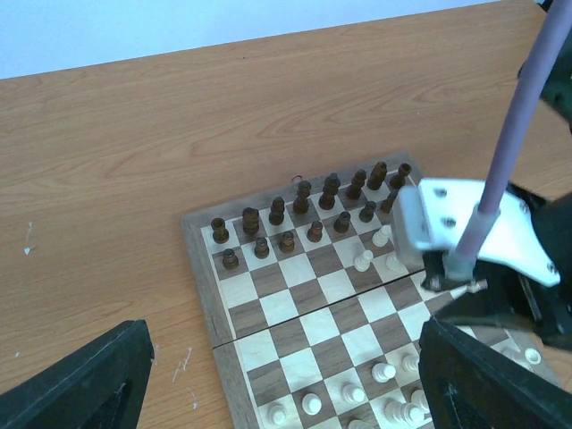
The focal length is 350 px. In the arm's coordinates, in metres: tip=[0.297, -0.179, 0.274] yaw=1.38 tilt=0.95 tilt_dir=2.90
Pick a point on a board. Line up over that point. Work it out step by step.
Board: at (300, 323)
Where the gripper would land: (266, 391)
Error right in the picture: about 0.030 m
Error up in the picture: about 0.058 m
Picture right, in the arm's axes = (cos(yaw), sin(yaw)) = (cos(1.38), sin(1.38)) = (0.190, 0.982)
Picture up, in the arm's axes = (-sin(yaw), cos(yaw)) = (-0.982, 0.190)
Move = error right * picture right + error up * picture up = 0.030 * (0.190, 0.982) + 0.058 * (-0.982, 0.190) = (-0.051, 0.040) m
Target = tip + move = (0.297, -0.179) + (-0.051, 0.040) = (0.246, -0.139) m
Distance to move = sqrt((-0.051)^2 + 0.040^2) = 0.065 m
Lined up already (within 0.02 m)? 0.065 >= 0.02, so no
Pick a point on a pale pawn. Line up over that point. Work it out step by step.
Pale pawn: at (362, 263)
Where the gripper would land: (266, 391)
Error right in the picture: about 0.091 m
Error up in the picture: about 0.114 m
Picture right, in the arm's axes = (cos(yaw), sin(yaw)) = (cos(1.38), sin(1.38)) = (0.190, 0.982)
Picture up, in the arm's axes = (-sin(yaw), cos(yaw)) = (-0.982, 0.190)
Move = error right * picture right + error up * picture up = 0.091 * (0.190, 0.982) + 0.114 * (-0.982, 0.190) = (-0.095, 0.111) m
Target = tip + move = (0.297, -0.179) + (-0.095, 0.111) = (0.202, -0.068) m
Distance to move = sqrt((-0.095)^2 + 0.111^2) = 0.146 m
Lined up already (within 0.02 m)? 0.146 >= 0.02, so no
